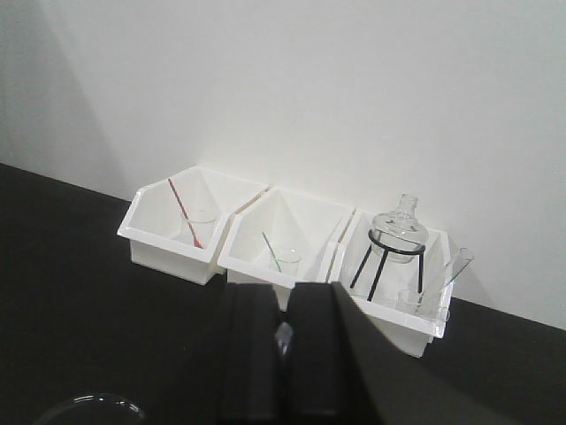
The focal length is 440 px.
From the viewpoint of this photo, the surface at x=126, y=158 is 87.7cm away.
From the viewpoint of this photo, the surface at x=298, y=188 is 78.9cm away.
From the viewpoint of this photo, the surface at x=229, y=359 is 8.7cm away.
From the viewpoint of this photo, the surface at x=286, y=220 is 79.5cm away.
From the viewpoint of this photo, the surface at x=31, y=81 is 89.3cm away.
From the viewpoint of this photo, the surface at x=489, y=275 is 73.1cm away.
